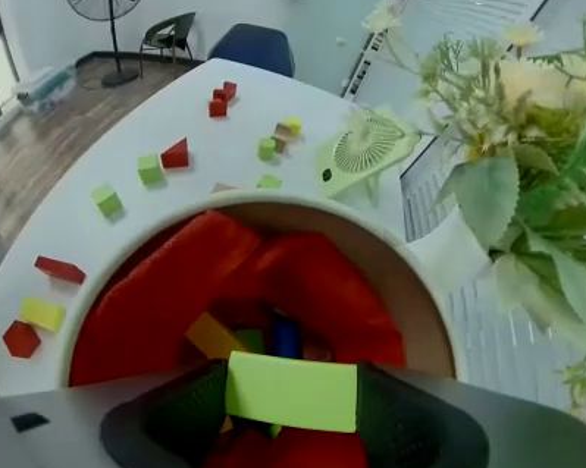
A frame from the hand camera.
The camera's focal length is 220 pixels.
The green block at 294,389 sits 8 cm from the camera.
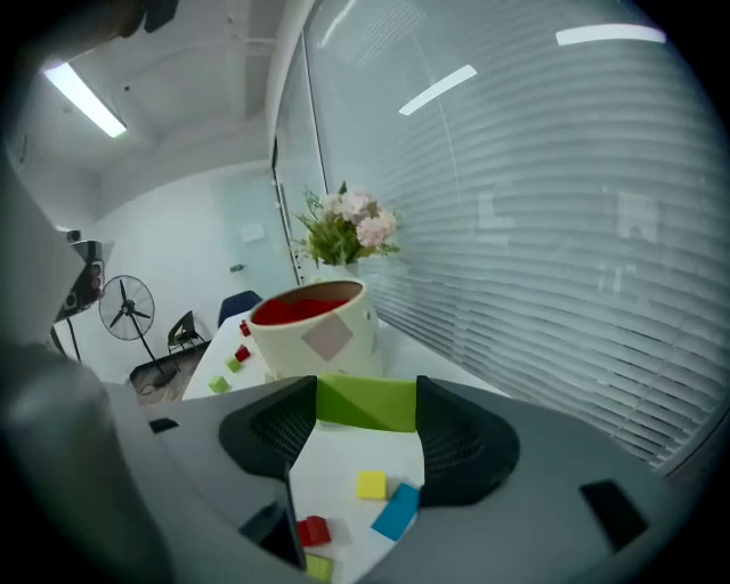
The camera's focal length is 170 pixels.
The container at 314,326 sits 17 cm from the camera.
